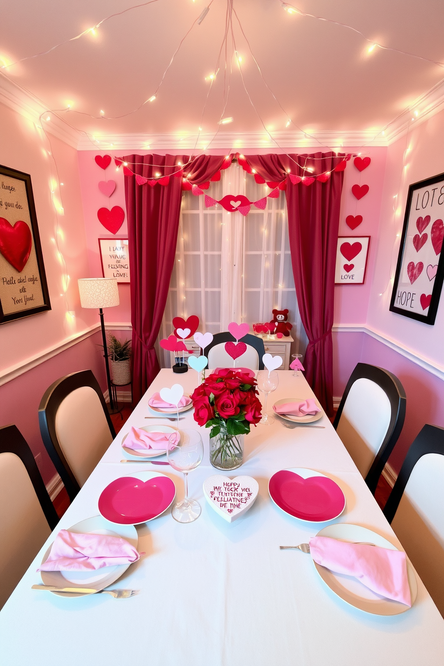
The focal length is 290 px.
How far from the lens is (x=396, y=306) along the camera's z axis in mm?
2174

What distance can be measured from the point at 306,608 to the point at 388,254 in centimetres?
243

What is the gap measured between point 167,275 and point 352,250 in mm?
1674

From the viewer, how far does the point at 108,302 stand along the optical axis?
90.3 inches

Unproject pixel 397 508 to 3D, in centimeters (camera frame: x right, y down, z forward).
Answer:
(62, 62, 102)

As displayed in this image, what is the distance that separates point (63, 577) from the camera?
27.4 inches

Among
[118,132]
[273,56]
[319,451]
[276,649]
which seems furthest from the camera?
[118,132]

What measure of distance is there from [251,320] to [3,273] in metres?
1.95

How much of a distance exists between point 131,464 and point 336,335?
2279 mm

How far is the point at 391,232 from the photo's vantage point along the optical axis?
7.60 ft

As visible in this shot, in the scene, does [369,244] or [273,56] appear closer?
[273,56]

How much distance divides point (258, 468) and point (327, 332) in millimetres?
1869

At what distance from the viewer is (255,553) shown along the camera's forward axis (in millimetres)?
762

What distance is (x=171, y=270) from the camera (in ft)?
8.35

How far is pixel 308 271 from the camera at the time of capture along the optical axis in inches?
102

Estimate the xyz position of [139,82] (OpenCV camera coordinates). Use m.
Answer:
(-0.49, -1.49, 1.71)

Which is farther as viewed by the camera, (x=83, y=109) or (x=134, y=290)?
(x=134, y=290)

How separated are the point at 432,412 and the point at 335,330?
1131 mm

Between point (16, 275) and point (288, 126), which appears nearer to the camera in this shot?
point (16, 275)

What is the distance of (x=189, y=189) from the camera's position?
7.95ft

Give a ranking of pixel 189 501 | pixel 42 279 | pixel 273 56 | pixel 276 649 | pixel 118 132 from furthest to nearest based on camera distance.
pixel 118 132, pixel 42 279, pixel 273 56, pixel 189 501, pixel 276 649

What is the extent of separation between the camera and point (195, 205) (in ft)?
8.50

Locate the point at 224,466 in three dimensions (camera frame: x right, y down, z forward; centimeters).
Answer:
(1, 49, 106)
